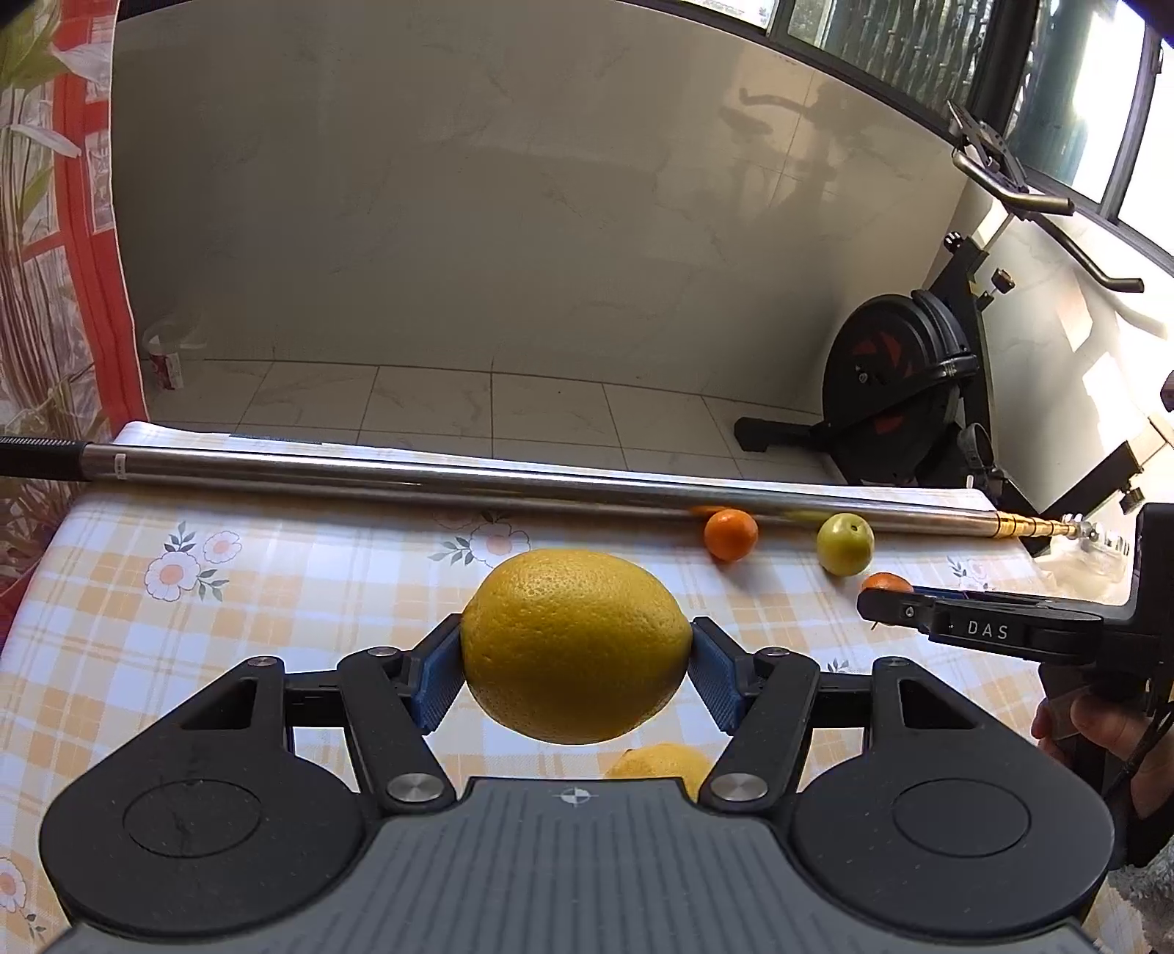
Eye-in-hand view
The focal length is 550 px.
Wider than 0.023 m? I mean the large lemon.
Yes.
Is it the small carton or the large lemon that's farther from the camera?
The small carton.
